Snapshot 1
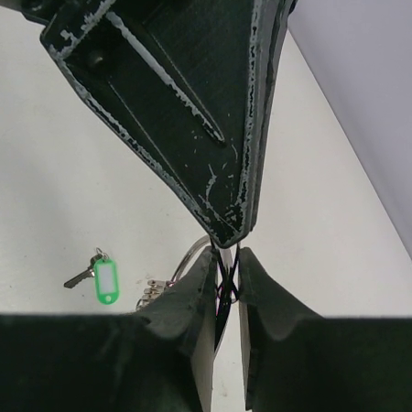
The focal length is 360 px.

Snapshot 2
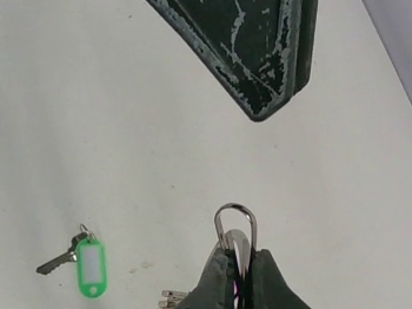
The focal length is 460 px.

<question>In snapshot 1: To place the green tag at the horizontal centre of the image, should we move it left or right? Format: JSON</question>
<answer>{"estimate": "right"}</answer>
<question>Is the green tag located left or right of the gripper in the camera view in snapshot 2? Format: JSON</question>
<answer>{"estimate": "left"}</answer>
